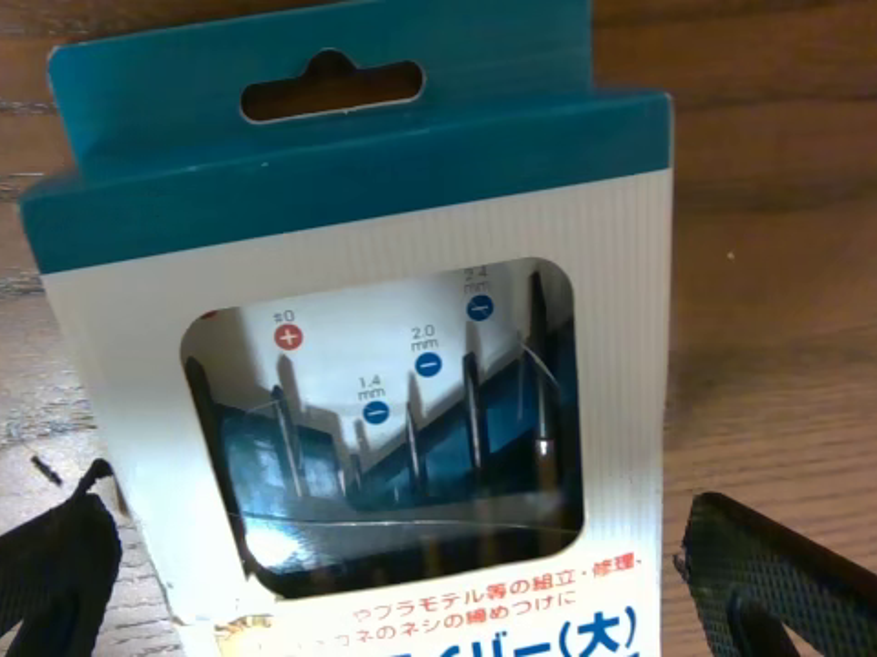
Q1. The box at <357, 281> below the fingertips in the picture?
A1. No.

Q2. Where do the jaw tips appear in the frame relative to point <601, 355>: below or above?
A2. Below.

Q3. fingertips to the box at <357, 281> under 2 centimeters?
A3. No.

